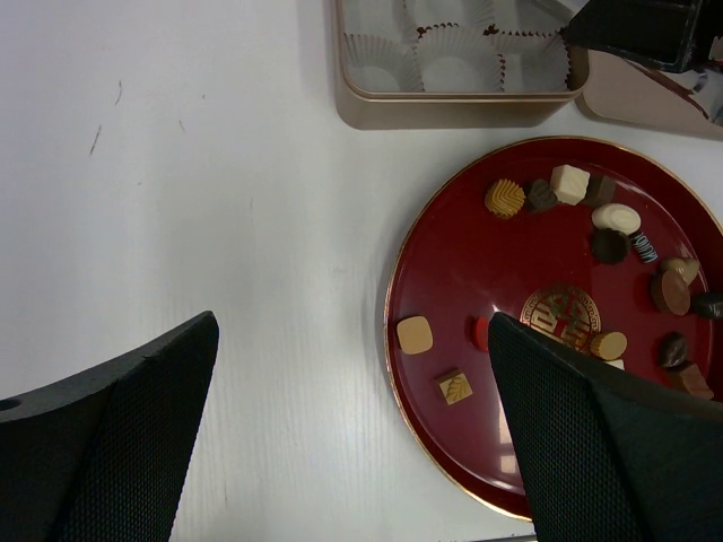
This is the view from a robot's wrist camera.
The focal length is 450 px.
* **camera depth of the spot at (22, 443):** 6.2 cm.
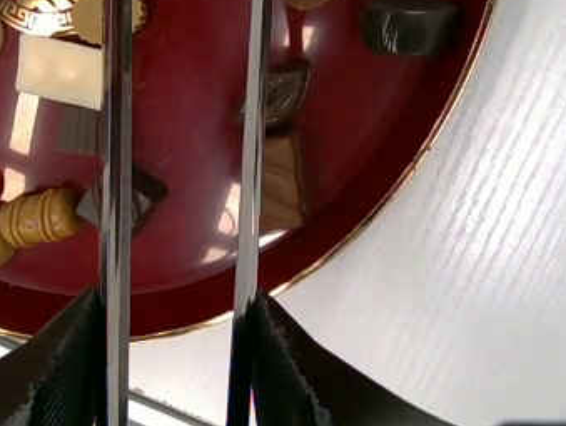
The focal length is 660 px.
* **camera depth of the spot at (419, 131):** 21.5 cm.
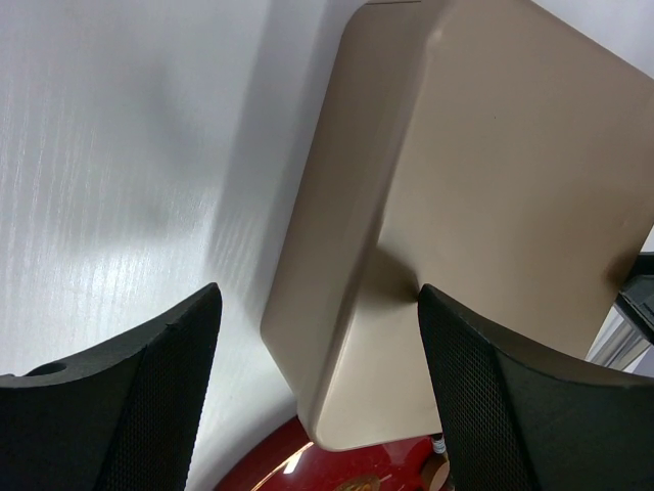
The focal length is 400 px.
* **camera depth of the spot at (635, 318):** 25.1 cm.
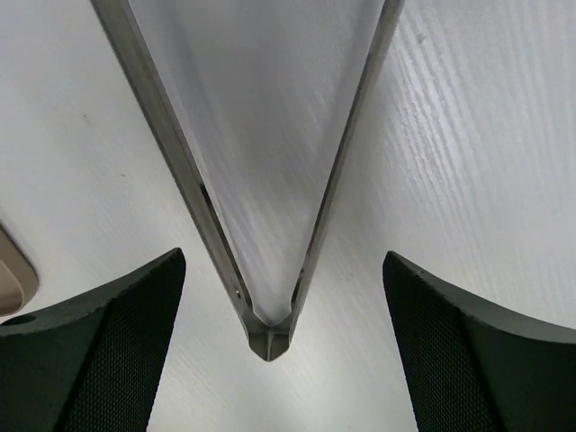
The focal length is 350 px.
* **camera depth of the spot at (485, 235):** 16.9 cm.
